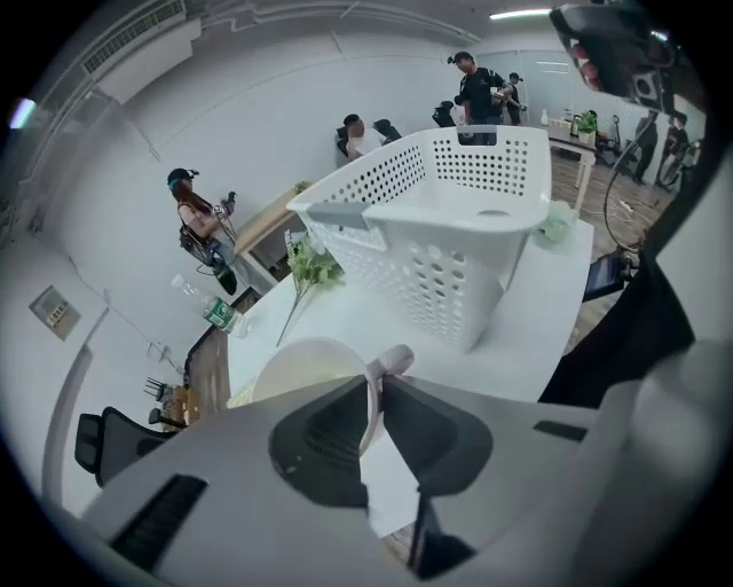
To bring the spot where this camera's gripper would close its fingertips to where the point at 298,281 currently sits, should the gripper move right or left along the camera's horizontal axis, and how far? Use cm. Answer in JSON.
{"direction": "left", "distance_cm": 16.8}

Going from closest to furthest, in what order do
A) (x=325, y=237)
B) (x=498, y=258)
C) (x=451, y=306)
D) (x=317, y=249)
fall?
1. (x=498, y=258)
2. (x=451, y=306)
3. (x=325, y=237)
4. (x=317, y=249)

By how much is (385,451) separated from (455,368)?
139 millimetres

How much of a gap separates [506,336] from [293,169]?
2.55 meters

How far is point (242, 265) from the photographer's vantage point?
4.610ft

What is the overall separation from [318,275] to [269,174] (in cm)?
219.3

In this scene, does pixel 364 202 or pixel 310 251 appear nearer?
pixel 364 202

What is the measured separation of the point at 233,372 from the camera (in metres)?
0.34

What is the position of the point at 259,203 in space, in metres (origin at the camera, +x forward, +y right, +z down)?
(1.770, -1.360, -1.086)

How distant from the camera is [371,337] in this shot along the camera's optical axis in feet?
0.92

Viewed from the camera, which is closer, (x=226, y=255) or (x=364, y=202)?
(x=364, y=202)

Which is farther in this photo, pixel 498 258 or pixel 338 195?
pixel 338 195

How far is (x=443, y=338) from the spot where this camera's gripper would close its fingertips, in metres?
0.14

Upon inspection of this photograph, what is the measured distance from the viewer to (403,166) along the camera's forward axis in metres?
0.29

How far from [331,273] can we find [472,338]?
0.29 m

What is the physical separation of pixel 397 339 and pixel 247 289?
2559 mm

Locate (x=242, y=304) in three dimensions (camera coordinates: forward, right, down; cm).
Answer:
(207.7, -177.9, 17.0)

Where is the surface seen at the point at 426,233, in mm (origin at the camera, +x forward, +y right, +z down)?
(88, 30, -32)

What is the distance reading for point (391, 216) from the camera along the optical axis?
88 mm

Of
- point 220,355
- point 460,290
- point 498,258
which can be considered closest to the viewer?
point 498,258

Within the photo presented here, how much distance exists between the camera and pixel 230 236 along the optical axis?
4.239ft

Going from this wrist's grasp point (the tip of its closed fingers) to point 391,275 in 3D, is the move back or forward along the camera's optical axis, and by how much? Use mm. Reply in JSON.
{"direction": "forward", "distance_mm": 57}

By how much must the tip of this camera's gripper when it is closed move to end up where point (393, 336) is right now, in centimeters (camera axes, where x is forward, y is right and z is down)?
(16.0, 2.8, 1.7)

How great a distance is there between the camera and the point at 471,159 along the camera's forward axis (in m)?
0.27

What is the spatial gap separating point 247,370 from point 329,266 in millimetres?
307

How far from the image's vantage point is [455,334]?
17.5 centimetres

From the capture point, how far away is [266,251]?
2069 mm
